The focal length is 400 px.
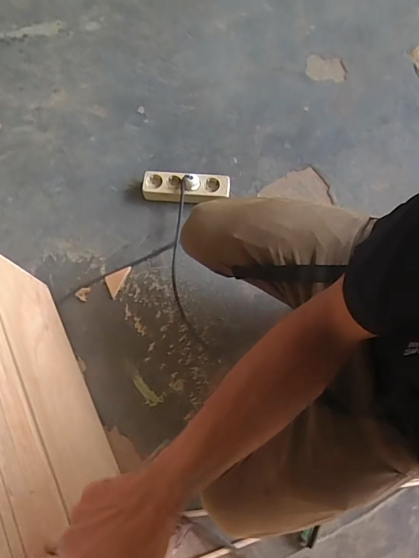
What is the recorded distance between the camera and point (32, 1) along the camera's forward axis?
1.120m

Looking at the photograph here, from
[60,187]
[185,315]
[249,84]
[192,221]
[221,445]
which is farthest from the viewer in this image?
[249,84]

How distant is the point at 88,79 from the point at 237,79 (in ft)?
1.275

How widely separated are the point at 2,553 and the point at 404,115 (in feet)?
3.712

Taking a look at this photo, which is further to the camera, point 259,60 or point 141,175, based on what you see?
point 259,60

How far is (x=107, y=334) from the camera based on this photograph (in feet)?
2.814

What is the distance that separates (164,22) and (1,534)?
1.152 meters

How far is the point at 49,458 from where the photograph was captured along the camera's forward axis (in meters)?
0.530

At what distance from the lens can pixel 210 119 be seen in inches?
40.07

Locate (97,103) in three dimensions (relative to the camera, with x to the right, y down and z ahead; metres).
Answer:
(-0.288, -0.450, 1.041)

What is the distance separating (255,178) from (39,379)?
0.661 meters

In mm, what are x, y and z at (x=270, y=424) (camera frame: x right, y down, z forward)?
(59, 142, 384)

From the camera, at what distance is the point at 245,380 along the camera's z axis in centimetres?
37.7

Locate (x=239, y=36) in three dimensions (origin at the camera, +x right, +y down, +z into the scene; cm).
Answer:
(8.3, -67.0, 111.3)

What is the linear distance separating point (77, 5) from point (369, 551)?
147.5cm

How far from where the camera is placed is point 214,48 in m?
1.095

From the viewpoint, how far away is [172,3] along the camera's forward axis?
3.437 feet

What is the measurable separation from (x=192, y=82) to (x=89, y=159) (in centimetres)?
35.1

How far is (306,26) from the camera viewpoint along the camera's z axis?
1074mm

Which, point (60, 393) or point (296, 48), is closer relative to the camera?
point (60, 393)

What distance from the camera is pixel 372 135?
0.985m

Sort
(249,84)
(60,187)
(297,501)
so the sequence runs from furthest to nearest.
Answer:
(249,84)
(60,187)
(297,501)

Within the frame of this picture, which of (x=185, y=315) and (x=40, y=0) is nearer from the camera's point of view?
(x=185, y=315)
